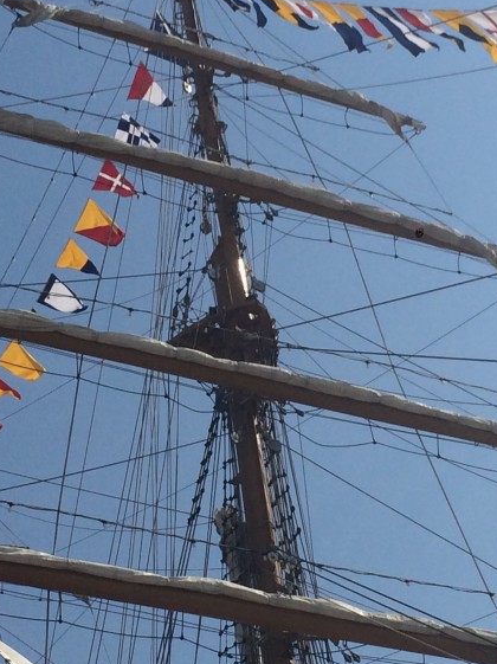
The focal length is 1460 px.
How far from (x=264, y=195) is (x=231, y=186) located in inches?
19.2

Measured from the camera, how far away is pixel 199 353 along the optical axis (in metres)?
16.7

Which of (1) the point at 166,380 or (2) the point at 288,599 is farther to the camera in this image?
(1) the point at 166,380

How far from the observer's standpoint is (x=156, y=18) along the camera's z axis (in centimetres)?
2204

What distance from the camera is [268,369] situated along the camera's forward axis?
16.9 m

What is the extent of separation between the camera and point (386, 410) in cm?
1716

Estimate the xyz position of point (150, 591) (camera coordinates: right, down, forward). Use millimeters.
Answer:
(-983, 2612, 14659)

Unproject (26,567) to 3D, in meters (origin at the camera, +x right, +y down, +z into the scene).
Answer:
(-2.16, 2.30, 14.15)

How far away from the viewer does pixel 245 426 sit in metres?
18.2

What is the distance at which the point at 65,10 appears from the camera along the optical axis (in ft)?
65.8

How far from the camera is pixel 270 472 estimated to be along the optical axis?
58.6 ft

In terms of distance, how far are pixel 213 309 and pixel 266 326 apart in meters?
0.74

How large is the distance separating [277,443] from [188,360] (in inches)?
86.8

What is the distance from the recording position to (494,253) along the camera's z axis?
64.7ft

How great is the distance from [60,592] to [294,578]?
334cm

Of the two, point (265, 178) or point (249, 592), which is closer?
point (249, 592)

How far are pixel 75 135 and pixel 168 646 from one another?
20.8ft

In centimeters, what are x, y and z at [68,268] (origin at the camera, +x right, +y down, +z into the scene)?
(-226, -80, 1830)

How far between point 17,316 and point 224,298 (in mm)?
4105

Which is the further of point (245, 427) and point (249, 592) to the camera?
point (245, 427)

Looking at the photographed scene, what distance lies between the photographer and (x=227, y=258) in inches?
789
